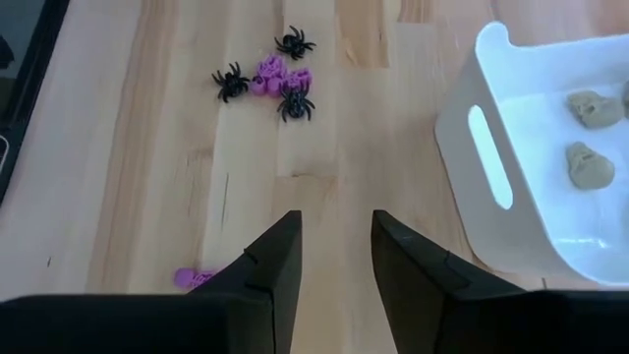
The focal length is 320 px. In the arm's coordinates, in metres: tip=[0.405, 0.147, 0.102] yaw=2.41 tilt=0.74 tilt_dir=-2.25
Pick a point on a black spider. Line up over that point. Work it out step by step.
Black spider: at (293, 45)
Spot straight below the gripper: (336, 262)
Error right in the picture ≈ -0.031 m
Error up in the picture ≈ 0.168 m
Picture right, in the arm's axes = (cos(yaw), sin(yaw)) = (cos(2.41), sin(2.41)) = (-0.744, 0.668)
Picture up, in the arm's axes = (-sin(yaw), cos(yaw)) = (-0.668, -0.744)
Move = error right * picture right + error up * picture up = -0.031 * (-0.744, 0.668) + 0.168 * (-0.668, -0.744) = (-0.089, -0.146) m
New position = tip + move = (0.405, 0.147) + (-0.089, -0.146) = (0.316, 0.001) m
Length of the move = sqrt((-0.089)^2 + (-0.146)^2) = 0.171 m
Lined up to begin with (within 0.02 m)? 0.171 >= 0.02, so no
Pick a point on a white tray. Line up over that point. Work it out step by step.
White tray: at (573, 234)
Spot straight below the gripper: (336, 262)
Error right in the picture ≈ 0.157 m
Error up in the picture ≈ 0.018 m
Picture right, in the arm's axes = (cos(yaw), sin(yaw)) = (cos(2.41), sin(2.41)) = (-0.744, 0.668)
Picture up, in the arm's axes = (-sin(yaw), cos(yaw)) = (-0.668, -0.744)
Move = error right * picture right + error up * picture up = 0.157 * (-0.744, 0.668) + 0.018 * (-0.668, -0.744) = (-0.129, 0.091) m
New position = tip + move = (0.405, 0.147) + (-0.129, 0.091) = (0.276, 0.238) m
Length of the move = sqrt((-0.129)^2 + 0.091^2) = 0.158 m
Lined up to begin with (within 0.02 m)? 0.158 >= 0.02, so no
